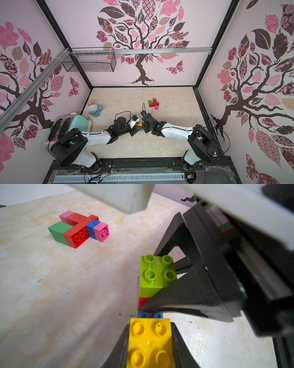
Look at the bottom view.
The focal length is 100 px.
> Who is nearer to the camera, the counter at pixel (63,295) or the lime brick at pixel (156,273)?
the lime brick
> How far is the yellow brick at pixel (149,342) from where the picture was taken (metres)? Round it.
approx. 0.07 m
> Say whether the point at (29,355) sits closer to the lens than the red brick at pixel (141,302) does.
nope
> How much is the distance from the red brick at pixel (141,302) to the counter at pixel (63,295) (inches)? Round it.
approx. 6 in
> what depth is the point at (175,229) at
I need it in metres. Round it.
approx. 0.08 m
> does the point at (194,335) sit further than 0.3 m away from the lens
nope
